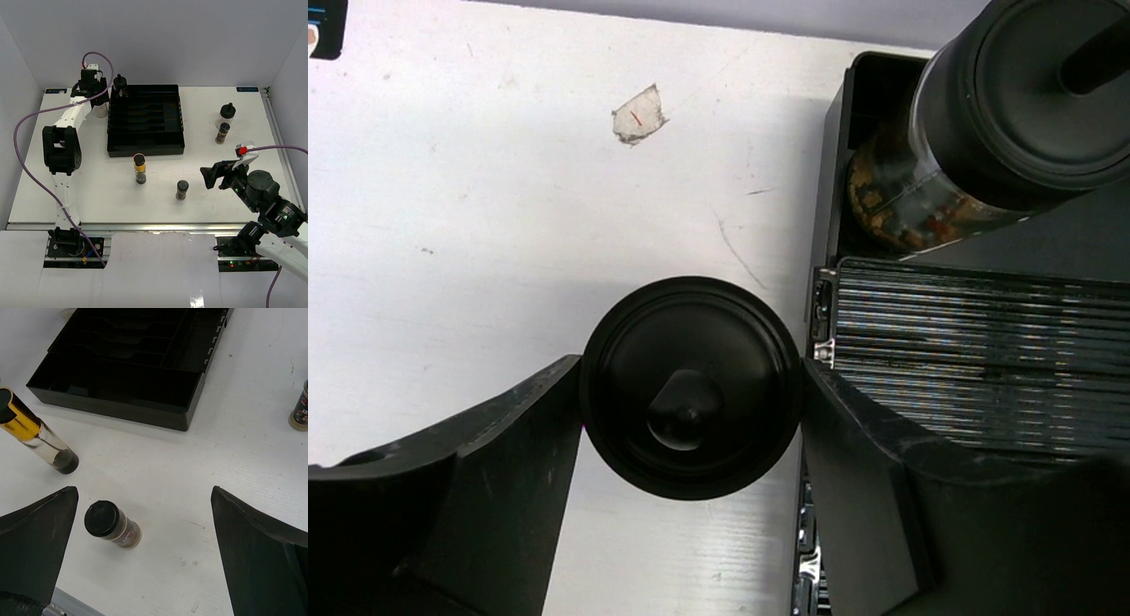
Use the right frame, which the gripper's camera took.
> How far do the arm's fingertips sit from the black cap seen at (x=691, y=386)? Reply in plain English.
The separation between the fingertips and the black cap seen at (x=691, y=386) measures 33 millimetres.
